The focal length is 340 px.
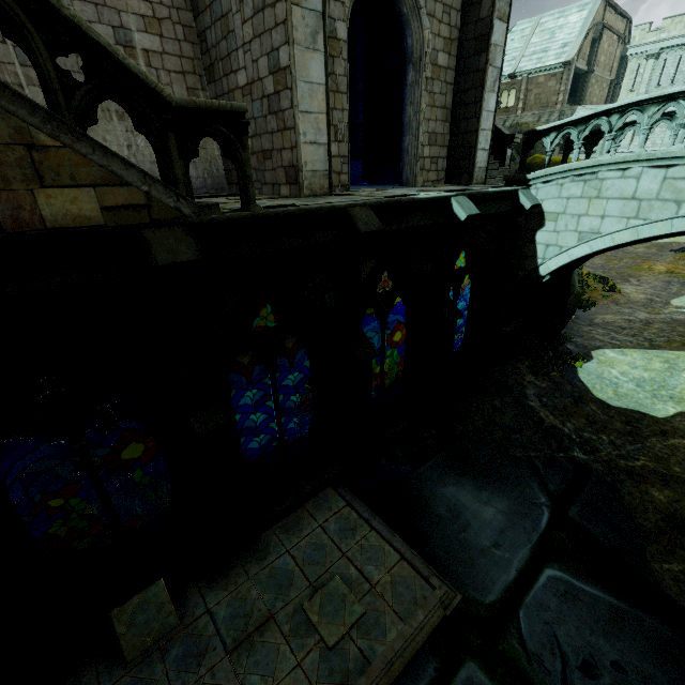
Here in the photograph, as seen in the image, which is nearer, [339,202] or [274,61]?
[339,202]

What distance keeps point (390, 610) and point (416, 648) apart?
609mm

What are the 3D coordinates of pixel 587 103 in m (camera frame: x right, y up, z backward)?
(28.45, 27.83, -39.84)

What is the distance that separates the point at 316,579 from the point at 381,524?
1734 mm

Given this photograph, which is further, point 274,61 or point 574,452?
point 574,452

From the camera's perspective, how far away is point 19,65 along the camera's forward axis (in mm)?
6738

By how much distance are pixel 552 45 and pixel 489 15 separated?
4052cm

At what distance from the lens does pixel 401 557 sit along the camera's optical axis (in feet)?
21.7

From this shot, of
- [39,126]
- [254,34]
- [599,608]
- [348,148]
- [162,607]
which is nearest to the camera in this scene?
[39,126]

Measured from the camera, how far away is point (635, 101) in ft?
25.7

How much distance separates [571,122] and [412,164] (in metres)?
4.16

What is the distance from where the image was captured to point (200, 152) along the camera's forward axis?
29.8ft

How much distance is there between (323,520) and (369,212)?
633cm

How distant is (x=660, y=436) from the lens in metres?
9.45

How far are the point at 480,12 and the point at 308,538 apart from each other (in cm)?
1412

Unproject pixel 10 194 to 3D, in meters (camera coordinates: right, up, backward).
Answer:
(-3.20, 1.43, -3.30)

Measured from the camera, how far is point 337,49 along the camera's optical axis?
7840 mm

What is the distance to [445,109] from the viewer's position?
1070 centimetres

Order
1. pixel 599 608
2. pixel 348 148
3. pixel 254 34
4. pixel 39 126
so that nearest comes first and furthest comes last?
pixel 39 126, pixel 599 608, pixel 254 34, pixel 348 148

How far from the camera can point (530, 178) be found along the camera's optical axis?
9.73m

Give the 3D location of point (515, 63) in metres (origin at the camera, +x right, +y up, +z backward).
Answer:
(19.78, 31.90, -39.19)

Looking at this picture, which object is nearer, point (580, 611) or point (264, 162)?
point (580, 611)

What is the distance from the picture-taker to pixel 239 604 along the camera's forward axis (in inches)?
235
